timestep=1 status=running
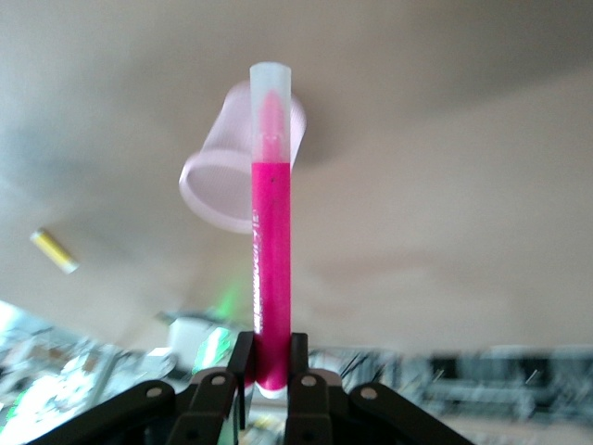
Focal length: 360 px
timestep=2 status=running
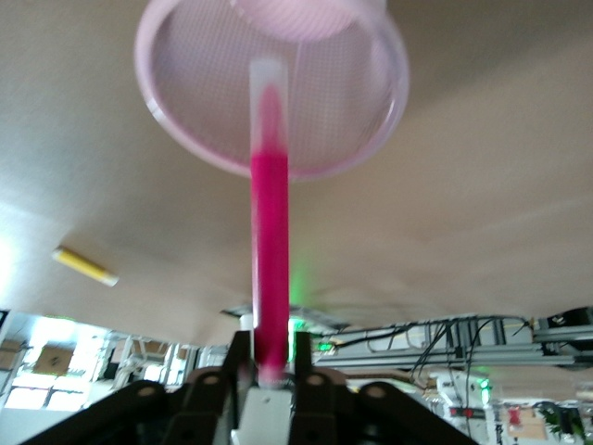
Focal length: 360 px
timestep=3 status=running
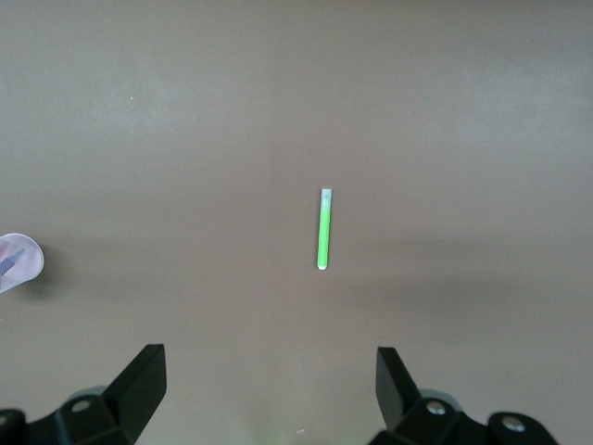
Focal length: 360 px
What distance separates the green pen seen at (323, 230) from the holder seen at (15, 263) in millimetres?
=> 472mm.
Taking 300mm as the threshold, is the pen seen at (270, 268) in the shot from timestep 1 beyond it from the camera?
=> Nope.
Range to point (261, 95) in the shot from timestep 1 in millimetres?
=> 131mm.
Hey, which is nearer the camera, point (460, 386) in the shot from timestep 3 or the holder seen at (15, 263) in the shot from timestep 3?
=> The holder seen at (15, 263) in the shot from timestep 3.
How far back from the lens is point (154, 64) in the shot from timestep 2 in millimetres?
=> 139mm.
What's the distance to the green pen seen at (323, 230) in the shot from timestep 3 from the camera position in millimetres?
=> 583mm.
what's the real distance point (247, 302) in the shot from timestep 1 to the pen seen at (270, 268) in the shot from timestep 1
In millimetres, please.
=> 605mm.
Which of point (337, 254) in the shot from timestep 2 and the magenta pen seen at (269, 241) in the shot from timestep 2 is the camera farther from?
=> Point (337, 254) in the shot from timestep 2.
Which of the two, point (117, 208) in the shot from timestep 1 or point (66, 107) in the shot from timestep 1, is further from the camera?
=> Point (117, 208) in the shot from timestep 1.
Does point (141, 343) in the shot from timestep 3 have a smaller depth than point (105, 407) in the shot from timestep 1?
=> Nope.
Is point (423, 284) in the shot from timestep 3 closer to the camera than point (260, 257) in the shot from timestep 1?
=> Nope.
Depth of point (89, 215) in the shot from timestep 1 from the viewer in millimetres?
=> 559mm.
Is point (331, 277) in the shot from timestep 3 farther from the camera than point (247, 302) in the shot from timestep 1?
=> Nope.
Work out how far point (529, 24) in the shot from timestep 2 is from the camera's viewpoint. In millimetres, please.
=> 185mm.
